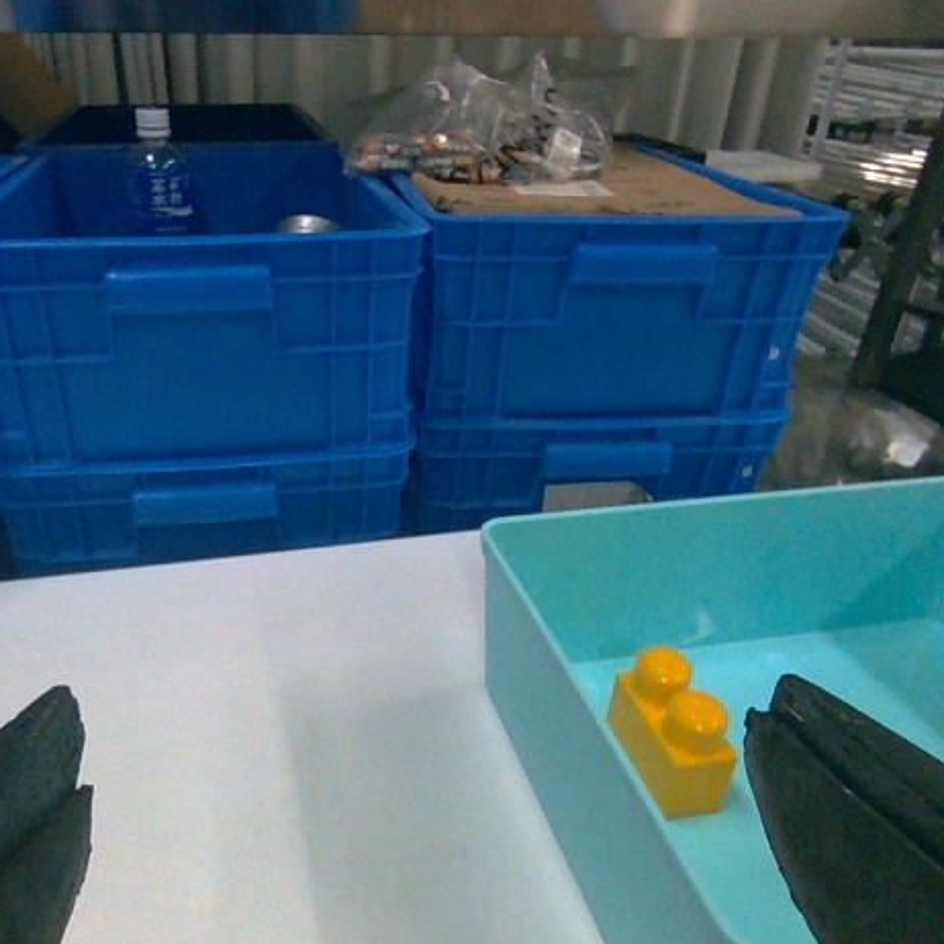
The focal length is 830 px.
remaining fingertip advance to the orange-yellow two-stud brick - 19.0 cm.
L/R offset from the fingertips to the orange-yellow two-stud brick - 13.2 cm to the right.
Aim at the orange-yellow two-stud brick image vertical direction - Down.
